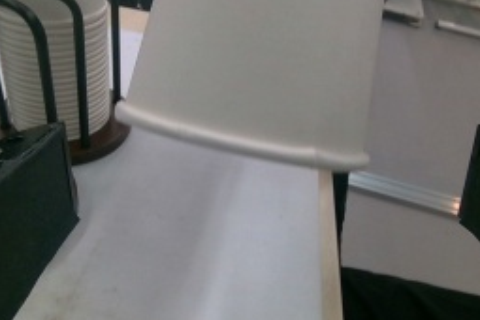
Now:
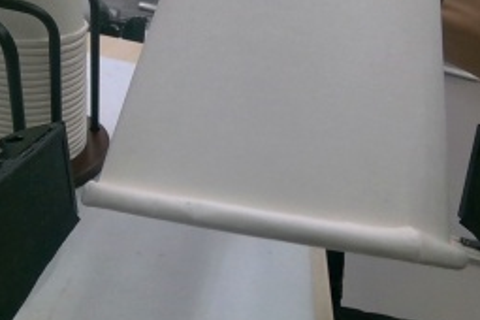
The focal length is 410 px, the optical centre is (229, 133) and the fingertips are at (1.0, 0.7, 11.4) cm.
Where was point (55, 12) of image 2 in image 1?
out of view
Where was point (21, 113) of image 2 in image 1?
[51, 90]
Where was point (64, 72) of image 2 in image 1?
[88, 50]
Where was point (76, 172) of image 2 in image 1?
[99, 144]
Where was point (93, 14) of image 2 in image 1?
out of view
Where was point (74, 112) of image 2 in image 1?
[97, 87]
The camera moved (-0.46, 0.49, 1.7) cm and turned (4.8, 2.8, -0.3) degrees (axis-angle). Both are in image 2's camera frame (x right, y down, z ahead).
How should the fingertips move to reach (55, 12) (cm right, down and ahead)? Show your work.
Match in image 1: out of view, so can't triangulate
Depth by eye ≈ 24.2 cm
Right of the camera = (x - centre x) · depth / focal length = (55 - 229) · 24.2 / 410 = -10.3 cm
Down from the camera = (y - centre y) · depth / focal length = (12 - 133) · 24.2 / 410 = -7.1 cm
Offset = (right, down, depth) - fingertips = (-10.3, -7.1, 24.2) - (1.0, 0.7, 11.4) = (-11.3, -7.8, 12.8) cm
Between the fingers? no
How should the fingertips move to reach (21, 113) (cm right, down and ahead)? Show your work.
Match in image 1: (51, 90)
Lens distortion: small, but the parallax is too slight for a reliable depth
Depth by eye ≈ 22.2 cm
Right of the camera = (x - centre x) · depth / focal length = (21 - 229) · 22.2 / 410 = -11.3 cm
Down from the camera = (y - centre y) · depth / focal length = (113 - 133) · 22.2 / 410 = -1.1 cm
Offset = (right, down, depth) - fingertips = (-11.3, -1.1, 22.2) - (1.0, 0.7, 11.4) = (-12.3, -1.8, 10.8) cm
Between the fingers? no
